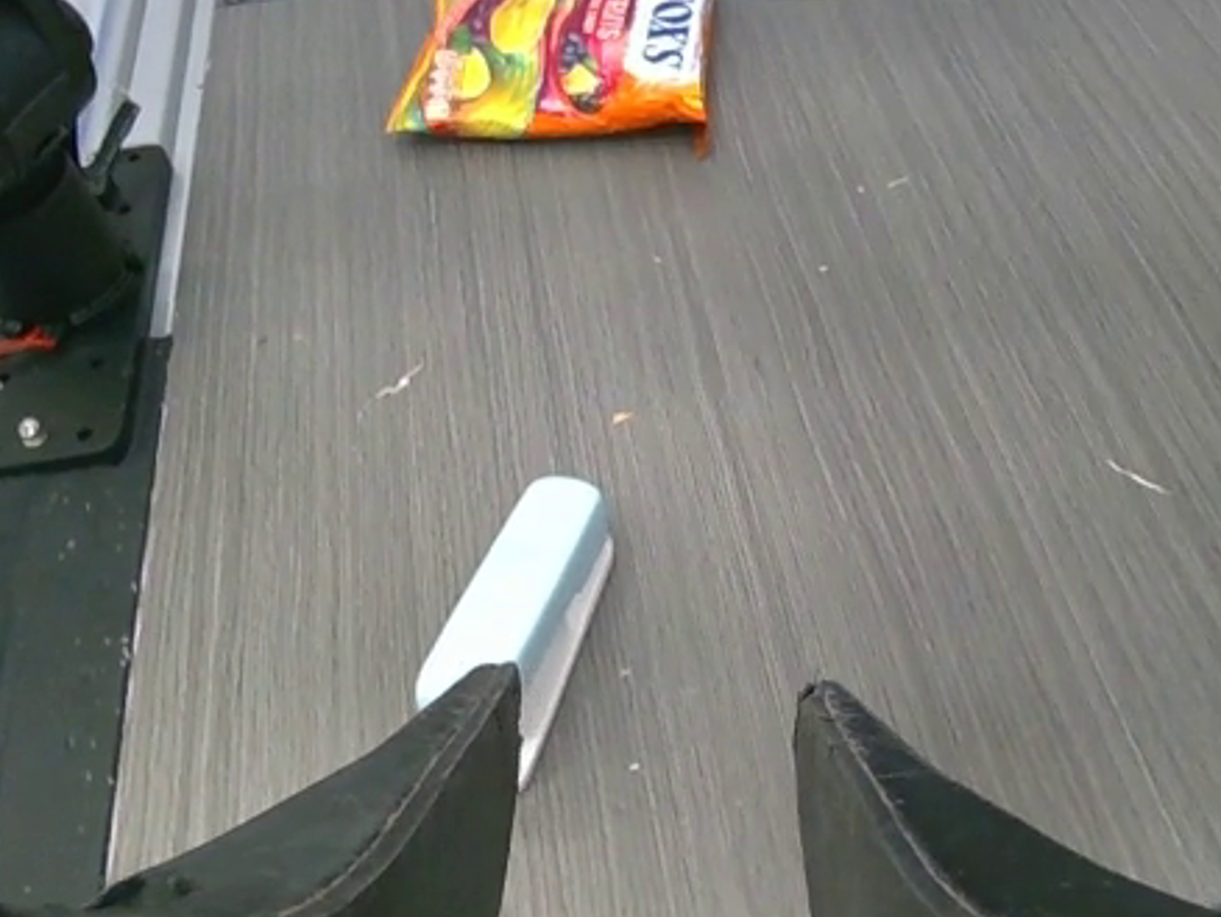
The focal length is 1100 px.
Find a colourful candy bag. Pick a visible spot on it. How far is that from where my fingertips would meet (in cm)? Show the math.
Where the fingertips would meet: at (652, 699), depth ≈ 14.9 cm
Colourful candy bag: at (531, 54), depth ≈ 52.7 cm
Forward = object depth - fingertip depth = 52.7 - 14.9 = 37.8 cm
Right of the fingertips ≈ -6.6 cm
Down from the fingertips ≈ -26.7 cm
Straight-line distance = √(forward² + right² + down²) = √(37.8² + (-6.6)² + (-26.7)²) = 46.7 cm
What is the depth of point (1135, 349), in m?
0.437
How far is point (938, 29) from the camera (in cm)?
56.2
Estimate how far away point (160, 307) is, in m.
0.487
